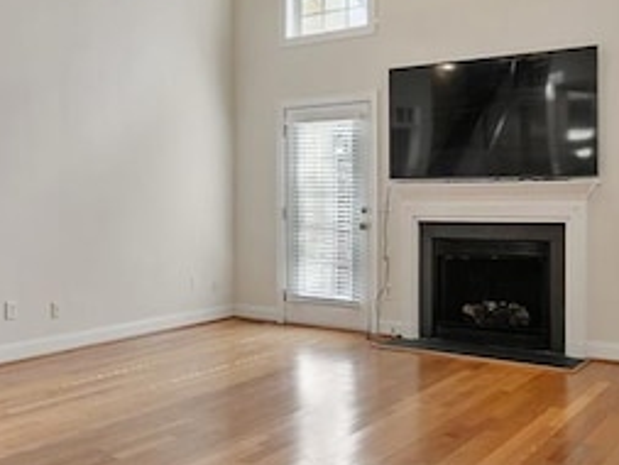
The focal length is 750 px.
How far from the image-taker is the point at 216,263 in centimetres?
760

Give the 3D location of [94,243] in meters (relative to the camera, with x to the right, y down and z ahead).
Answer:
(-1.84, 0.09, 6.23)

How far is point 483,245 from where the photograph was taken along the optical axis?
6362 millimetres

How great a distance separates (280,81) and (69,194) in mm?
2499

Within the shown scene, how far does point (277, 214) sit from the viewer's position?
749cm

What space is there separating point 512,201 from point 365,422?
2.72 metres

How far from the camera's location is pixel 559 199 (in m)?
5.96

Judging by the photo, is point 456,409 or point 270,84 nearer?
point 456,409

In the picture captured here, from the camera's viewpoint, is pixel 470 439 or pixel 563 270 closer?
pixel 470 439

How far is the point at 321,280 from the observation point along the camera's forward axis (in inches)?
286

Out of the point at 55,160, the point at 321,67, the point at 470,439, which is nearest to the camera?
the point at 470,439

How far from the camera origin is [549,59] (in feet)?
19.5

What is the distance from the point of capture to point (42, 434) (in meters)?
3.84

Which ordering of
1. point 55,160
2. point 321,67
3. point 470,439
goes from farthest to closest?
point 321,67
point 55,160
point 470,439

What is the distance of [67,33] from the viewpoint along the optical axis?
5946mm

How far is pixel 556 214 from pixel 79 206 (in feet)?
12.6

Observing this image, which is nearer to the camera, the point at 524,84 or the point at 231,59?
the point at 524,84

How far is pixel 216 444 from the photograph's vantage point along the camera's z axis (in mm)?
3731

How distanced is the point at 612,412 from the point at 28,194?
4310 millimetres

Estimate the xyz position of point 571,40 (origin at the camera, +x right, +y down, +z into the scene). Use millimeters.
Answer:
(1992, -1483, 5886)

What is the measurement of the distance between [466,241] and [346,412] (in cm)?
256

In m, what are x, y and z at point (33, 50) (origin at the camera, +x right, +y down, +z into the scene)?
(-2.18, -1.43, 5.67)

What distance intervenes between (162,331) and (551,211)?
3532mm
